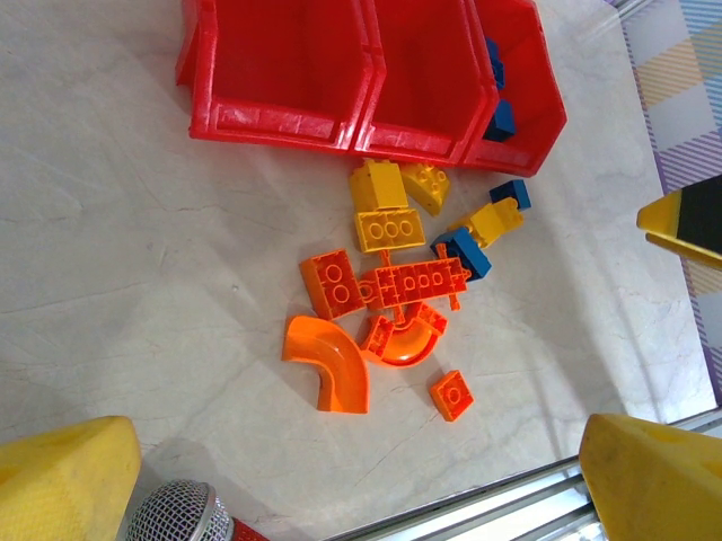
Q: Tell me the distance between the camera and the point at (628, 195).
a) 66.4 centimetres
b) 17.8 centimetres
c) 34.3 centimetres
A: a
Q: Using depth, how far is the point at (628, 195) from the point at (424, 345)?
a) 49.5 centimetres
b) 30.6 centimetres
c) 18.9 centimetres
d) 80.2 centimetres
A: a
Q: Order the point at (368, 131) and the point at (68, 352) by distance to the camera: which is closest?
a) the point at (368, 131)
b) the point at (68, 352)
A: b
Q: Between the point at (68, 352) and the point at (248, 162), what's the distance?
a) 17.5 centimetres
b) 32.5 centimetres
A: a
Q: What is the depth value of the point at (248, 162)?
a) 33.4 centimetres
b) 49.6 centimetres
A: a
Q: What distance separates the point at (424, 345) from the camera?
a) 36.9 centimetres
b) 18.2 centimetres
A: a
